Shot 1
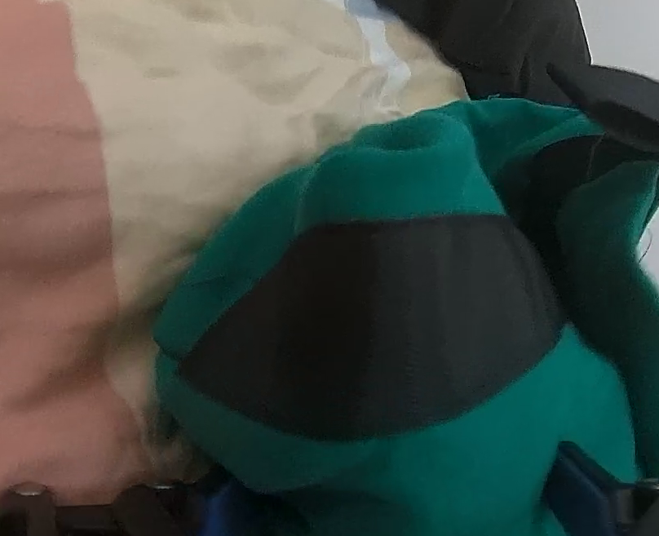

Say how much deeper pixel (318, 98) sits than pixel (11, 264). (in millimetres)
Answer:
136 millimeters
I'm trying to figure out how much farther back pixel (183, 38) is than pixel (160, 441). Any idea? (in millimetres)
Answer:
38 millimeters
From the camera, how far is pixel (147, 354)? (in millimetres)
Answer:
150 millimeters
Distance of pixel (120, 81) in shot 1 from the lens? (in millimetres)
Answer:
151 millimeters
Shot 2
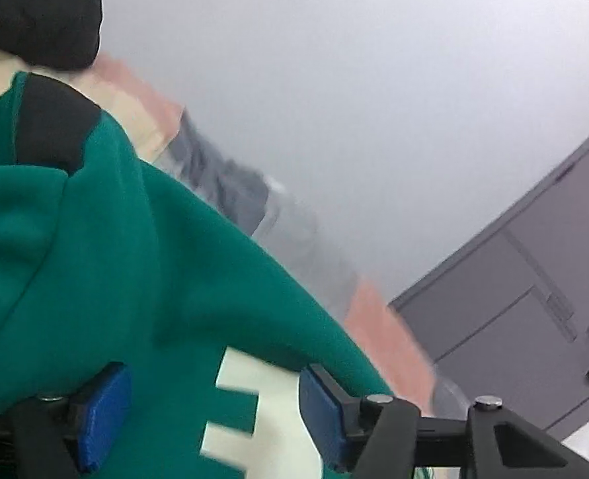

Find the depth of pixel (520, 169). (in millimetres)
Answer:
1801 millimeters
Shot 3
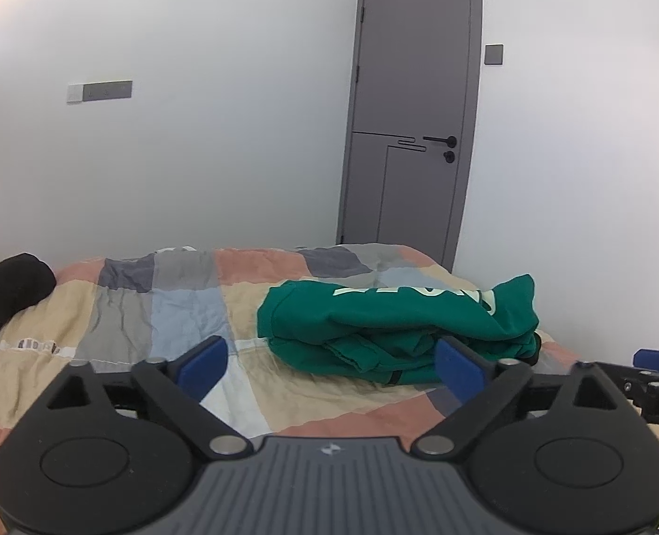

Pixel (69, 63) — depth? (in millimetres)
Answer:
1148 millimeters
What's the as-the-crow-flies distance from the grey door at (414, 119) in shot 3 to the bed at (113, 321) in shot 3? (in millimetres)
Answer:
1445 millimeters
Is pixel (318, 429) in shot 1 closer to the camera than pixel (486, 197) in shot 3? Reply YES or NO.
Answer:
YES
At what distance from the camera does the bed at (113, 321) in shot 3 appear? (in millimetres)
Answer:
595 millimeters
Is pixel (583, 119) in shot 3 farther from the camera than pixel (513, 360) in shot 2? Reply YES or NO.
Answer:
NO
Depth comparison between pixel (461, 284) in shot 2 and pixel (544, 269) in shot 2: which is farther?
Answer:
pixel (461, 284) in shot 2
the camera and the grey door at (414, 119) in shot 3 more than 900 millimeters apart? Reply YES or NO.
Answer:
YES
